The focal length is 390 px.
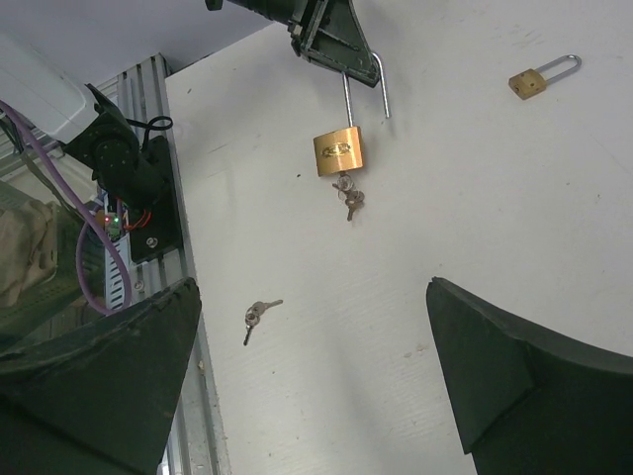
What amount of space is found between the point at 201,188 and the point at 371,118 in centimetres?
23.7

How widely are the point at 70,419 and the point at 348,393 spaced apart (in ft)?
0.996

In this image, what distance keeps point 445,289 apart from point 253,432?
295mm

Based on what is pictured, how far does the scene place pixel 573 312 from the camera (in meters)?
0.320

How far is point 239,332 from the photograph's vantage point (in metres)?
0.403

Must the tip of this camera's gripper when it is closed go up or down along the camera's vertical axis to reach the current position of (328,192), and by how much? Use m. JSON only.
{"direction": "up", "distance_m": 0.073}

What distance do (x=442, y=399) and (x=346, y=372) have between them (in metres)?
0.085

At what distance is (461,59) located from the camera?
470 mm

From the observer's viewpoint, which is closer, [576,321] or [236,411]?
[576,321]

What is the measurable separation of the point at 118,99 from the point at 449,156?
56.3cm

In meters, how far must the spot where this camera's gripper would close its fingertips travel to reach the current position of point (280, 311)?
0.259

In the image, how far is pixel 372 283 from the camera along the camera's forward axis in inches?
15.08

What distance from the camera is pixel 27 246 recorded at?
82.3 centimetres

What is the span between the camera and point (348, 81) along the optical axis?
49.5 cm

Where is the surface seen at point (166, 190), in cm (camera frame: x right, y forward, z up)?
(-20.2, 51.3, 6.6)

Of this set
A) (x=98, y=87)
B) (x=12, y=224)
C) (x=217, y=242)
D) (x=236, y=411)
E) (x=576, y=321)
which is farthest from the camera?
(x=12, y=224)

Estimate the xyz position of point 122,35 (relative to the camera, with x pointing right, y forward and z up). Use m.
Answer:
(-0.330, 0.642, 0.346)

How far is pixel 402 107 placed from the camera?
0.467 meters

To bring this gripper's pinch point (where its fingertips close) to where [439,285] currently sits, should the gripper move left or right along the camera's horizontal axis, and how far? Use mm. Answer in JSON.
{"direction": "right", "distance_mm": 45}

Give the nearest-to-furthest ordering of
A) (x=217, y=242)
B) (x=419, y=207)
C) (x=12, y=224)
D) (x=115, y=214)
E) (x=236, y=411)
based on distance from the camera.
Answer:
(x=236, y=411), (x=419, y=207), (x=217, y=242), (x=115, y=214), (x=12, y=224)

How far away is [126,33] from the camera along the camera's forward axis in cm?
64.1

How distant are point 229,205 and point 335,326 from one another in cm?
20.8

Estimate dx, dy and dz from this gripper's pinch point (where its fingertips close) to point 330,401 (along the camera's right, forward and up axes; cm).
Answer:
(1.3, 19.8, -12.8)

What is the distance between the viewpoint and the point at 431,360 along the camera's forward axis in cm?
33.7

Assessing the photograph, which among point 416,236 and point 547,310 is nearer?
point 547,310

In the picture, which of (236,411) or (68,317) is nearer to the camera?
(236,411)

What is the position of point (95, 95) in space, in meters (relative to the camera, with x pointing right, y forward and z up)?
(-0.242, 0.415, 0.158)
